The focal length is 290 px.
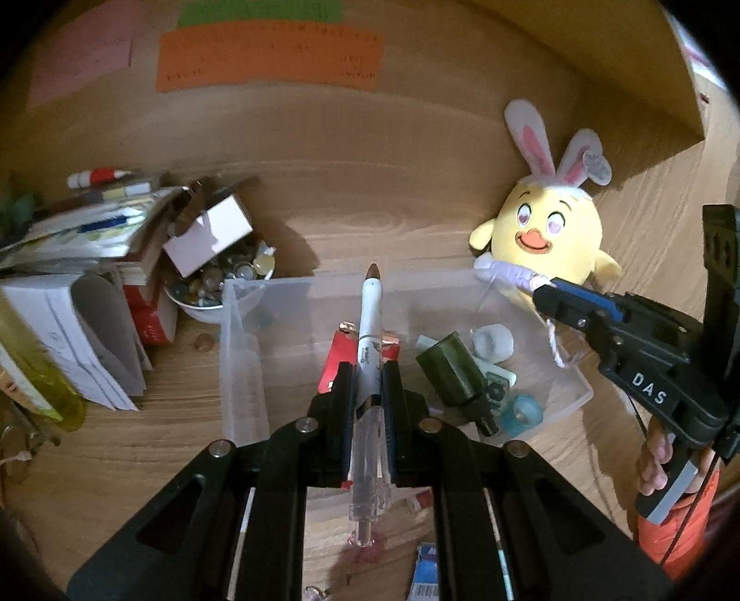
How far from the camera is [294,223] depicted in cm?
29.3

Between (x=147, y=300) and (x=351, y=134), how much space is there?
239 millimetres

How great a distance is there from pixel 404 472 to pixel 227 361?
0.118m

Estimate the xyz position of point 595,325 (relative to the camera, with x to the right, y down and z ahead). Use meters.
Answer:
(0.123, 0.014, 0.118)

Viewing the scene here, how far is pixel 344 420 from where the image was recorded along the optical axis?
8.1cm

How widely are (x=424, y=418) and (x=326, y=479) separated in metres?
0.036

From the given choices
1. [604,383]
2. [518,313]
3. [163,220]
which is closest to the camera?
[163,220]

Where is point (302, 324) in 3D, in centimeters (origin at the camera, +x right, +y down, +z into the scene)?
(-5.7, 2.2, 23.6)

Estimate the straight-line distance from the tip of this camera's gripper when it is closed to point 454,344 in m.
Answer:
0.104

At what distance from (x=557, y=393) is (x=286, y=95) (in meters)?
0.359

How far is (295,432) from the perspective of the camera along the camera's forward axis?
0.240 ft

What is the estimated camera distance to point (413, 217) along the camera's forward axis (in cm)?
34.4

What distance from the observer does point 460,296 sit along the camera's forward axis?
0.916ft

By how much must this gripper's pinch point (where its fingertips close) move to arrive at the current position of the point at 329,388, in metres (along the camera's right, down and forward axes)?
(-0.030, 0.033, 0.077)

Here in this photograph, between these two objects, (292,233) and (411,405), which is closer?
(411,405)

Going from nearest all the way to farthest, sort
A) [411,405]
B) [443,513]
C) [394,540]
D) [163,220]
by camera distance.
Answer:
[443,513]
[411,405]
[394,540]
[163,220]

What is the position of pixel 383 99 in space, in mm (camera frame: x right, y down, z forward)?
(13, -197, 230)

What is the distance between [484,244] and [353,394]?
0.347 m

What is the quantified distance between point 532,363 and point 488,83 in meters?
0.312

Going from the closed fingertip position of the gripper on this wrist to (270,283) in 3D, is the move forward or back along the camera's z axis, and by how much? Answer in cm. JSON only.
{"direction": "forward", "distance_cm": 6.6}

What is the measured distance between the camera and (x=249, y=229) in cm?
20.6

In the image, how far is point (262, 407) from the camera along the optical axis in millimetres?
198

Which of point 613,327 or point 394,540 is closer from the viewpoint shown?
point 613,327

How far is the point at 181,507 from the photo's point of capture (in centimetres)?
4.4

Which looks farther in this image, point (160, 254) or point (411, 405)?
point (160, 254)

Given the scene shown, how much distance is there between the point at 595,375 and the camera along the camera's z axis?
0.282 metres

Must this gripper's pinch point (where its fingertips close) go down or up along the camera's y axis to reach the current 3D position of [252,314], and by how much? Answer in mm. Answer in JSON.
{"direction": "up", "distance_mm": 23}
